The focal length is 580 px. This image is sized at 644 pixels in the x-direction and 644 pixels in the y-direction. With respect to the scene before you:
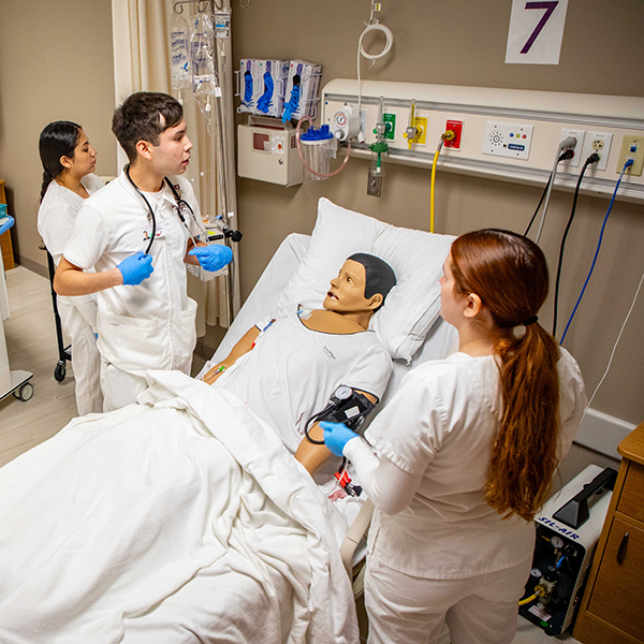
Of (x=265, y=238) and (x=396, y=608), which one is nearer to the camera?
(x=396, y=608)

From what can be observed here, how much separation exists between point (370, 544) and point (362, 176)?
157 centimetres

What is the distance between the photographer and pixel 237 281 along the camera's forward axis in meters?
2.94

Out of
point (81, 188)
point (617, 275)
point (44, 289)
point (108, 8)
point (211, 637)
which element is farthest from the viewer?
point (44, 289)

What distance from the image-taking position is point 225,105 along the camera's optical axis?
2.60 m

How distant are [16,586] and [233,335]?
132 centimetres

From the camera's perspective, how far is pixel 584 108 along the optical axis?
1725mm

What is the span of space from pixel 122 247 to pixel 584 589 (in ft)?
6.13

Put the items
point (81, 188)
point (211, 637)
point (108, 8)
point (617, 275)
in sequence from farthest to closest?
point (108, 8) > point (81, 188) > point (617, 275) > point (211, 637)

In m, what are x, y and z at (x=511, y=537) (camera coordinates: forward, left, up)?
(1.20, -0.39, -0.45)

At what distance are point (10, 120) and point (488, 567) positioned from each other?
14.4ft

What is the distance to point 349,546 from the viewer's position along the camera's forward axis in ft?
4.60

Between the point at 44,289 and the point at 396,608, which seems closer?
the point at 396,608

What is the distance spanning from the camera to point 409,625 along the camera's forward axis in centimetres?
124

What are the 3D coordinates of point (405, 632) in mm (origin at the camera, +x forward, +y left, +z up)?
(1248, -180, -672)

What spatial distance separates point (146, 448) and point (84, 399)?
1.20 meters

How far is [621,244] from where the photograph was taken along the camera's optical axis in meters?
1.83

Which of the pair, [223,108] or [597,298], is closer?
[597,298]

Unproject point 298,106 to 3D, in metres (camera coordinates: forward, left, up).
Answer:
(2.40, 0.10, 0.89)

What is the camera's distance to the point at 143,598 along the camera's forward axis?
1.22 m

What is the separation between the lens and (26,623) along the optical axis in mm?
1123

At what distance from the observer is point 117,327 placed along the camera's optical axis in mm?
2033

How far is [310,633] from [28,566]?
0.66m
